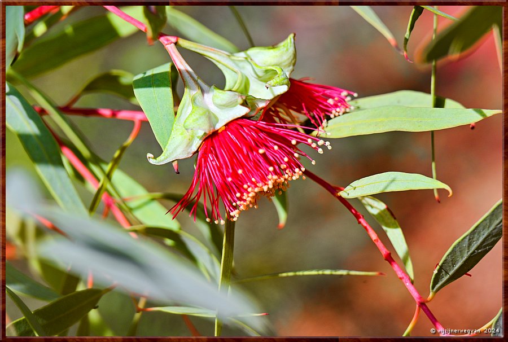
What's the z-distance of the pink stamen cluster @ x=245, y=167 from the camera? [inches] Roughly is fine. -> roughly 10 in
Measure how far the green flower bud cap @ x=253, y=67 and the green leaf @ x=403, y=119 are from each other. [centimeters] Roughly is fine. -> roughly 6 cm
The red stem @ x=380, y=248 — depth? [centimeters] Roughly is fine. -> roughly 26 cm
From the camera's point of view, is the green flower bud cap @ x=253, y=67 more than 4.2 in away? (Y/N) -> Y
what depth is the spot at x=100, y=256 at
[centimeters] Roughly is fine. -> roughly 29 cm
